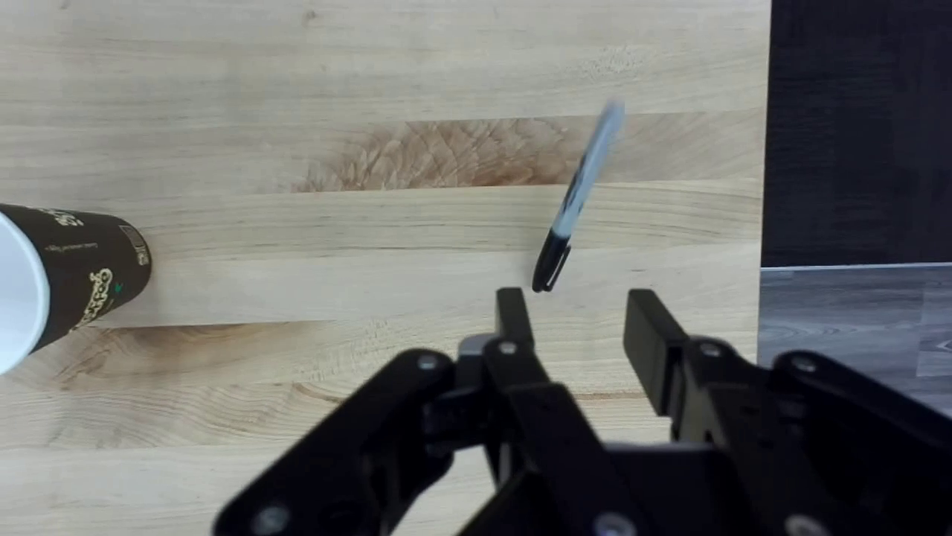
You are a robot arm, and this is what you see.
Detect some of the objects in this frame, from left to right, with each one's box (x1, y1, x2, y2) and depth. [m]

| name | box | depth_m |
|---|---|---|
| black paper cup | [0, 204, 152, 374] | 0.259 |
| black marker pen | [533, 101, 625, 293] | 0.356 |

